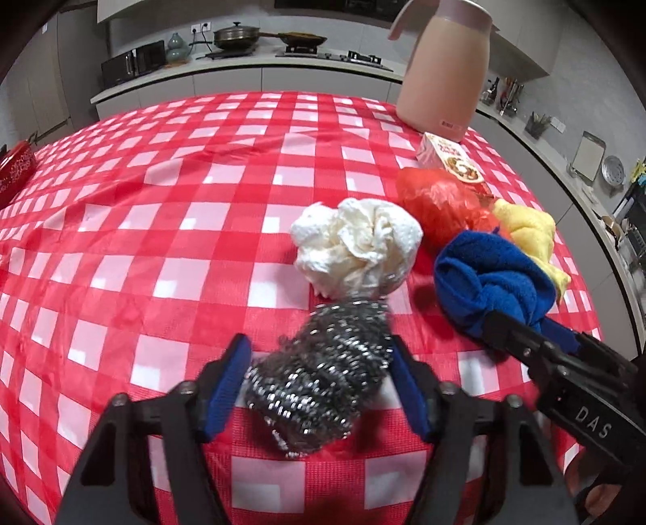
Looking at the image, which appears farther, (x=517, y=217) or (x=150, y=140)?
(x=150, y=140)

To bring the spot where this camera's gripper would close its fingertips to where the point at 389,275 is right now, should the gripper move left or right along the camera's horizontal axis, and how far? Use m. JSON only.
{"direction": "right", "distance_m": 0.035}

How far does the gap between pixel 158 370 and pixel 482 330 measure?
0.185 meters

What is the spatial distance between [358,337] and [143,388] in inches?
4.53

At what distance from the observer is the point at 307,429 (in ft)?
0.231

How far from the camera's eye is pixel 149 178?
18.1 cm

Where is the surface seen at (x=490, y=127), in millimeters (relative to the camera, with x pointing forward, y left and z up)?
(1244, -1310, 1105)

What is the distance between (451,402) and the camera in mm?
63

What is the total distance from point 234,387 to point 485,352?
15.1cm

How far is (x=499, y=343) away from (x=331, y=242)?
0.108 meters

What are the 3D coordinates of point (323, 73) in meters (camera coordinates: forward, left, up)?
(1.074, -0.049, 1.167)

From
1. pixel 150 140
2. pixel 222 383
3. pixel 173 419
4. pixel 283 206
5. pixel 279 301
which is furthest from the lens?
pixel 150 140

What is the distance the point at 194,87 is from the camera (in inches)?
41.65

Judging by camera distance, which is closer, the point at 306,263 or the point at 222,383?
the point at 222,383

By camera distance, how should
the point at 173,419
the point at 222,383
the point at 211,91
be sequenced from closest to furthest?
1. the point at 173,419
2. the point at 222,383
3. the point at 211,91

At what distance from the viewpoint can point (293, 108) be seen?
1.008 feet

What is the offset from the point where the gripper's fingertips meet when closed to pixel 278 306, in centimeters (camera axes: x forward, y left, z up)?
(0.5, 2.0, 1.7)

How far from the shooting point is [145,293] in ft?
0.422

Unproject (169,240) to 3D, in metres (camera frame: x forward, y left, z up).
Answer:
(0.153, 0.104, 0.024)

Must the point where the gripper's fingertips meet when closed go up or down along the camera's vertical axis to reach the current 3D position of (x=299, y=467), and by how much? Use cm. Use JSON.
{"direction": "down", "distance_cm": 5.5}

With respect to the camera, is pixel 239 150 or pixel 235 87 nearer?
pixel 239 150

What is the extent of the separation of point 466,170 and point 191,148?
29.6 centimetres

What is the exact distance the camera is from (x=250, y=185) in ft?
0.632

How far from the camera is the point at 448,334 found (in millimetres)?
135

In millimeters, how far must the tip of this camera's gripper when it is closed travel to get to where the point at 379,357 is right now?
48

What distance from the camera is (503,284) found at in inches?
4.65

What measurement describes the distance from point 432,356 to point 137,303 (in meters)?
0.181
